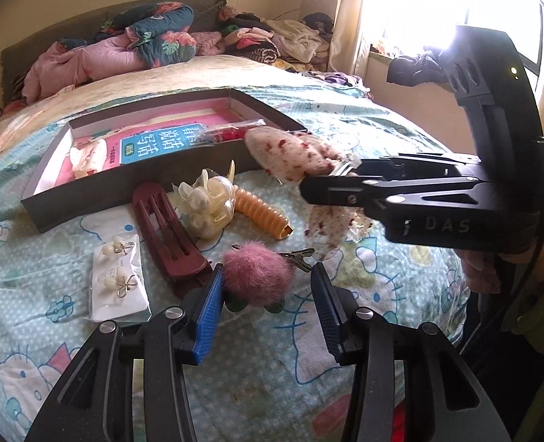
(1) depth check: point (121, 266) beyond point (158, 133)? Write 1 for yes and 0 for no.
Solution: 0
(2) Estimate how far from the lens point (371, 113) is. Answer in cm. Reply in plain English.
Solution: The depth is 47.5 centimetres.
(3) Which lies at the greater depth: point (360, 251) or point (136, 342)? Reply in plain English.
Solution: That's point (360, 251).
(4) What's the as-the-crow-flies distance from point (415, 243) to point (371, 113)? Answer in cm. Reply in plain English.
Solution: 51.1 centimetres or so.
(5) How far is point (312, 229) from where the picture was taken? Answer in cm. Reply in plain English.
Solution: The depth is 14.6 centimetres.
